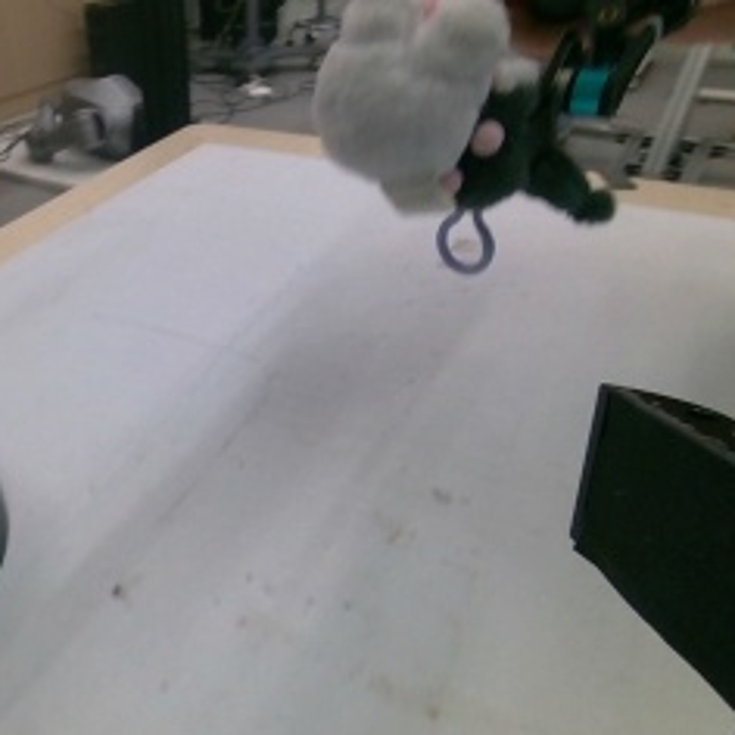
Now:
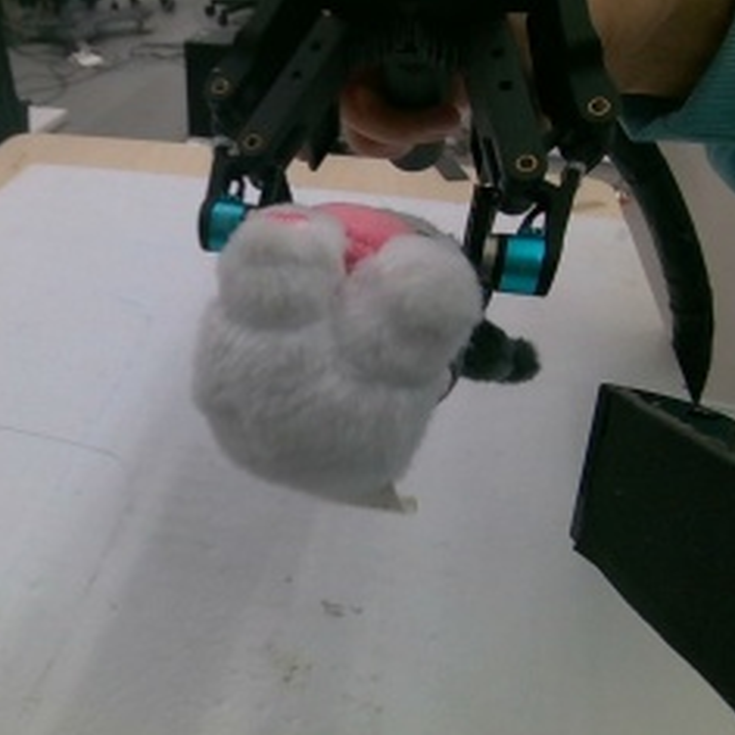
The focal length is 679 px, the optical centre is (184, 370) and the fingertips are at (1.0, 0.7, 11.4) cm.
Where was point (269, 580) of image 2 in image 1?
[385, 467]
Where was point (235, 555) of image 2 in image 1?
[355, 445]
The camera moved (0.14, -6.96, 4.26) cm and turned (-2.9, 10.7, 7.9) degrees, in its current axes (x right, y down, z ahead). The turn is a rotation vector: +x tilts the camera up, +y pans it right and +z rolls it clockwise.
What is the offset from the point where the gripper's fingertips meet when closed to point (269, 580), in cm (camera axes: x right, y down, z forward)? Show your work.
Match in image 1: (385, 467)
Lens distortion: small
With the camera's turn undone = (385, 467) rotated by (2.9, -10.7, -7.9) degrees = (261, 410)
Shift in y = 410 − 580 = -170 px
Pixels from centre = 410 − 370 = 40 px
Depth = (focal length × move down − pixels from centre × move ahead) ÷ shift = (679 × (-6.96) − 40 × 4.26) ÷ (-170) = (-4725.84 − 170.4) ÷ (-170) = -4896.24 ÷ (-170) = 28.8 cm
Right of the camera = (x − centre x) × depth ÷ focal length = (269 − 184) × 28.8 ÷ 679 = 3.6 cm
Down from the camera = (y − centre y) × depth ÷ focal length = (580 − 370) × 28.8 ÷ 679 = 8.9 cm
Offset = (right, down, depth) − fingertips = (3.6, 8.9, 28.8) − (1.0, 0.7, 11.4) = (2.6, 8.2, 17.4) cm
Between the fingers? no
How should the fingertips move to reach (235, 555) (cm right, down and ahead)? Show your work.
Match in image 1: (355, 445)
Lens distortion: small
With the camera's turn undone = (355, 445) rotated by (2.9, -10.7, -7.9) degrees = (231, 394)
Shift in y = 394 − 555 = -161 px
Pixels from centre = 394 − 370 = 24 px
Depth = (focal length × move down − pixels from centre × move ahead) ÷ shift = (679 × (-6.96) − 24 × 4.26) ÷ (-161) = (-4725.84 − 102.24) ÷ (-161) = -4828.08 ÷ (-161) = 30.0 cm
Right of the camera = (x − centre x) × depth ÷ focal length = (235 − 184) × 30.0 ÷ 679 = 2.3 cm
Down from the camera = (y − centre y) × depth ÷ focal length = (555 − 370) × 30.0 ÷ 679 = 8.2 cm
Offset = (right, down, depth) − fingertips = (2.3, 8.2, 30.0) − (1.0, 0.7, 11.4) = (1.3, 7.5, 18.6) cm
Between the fingers? no
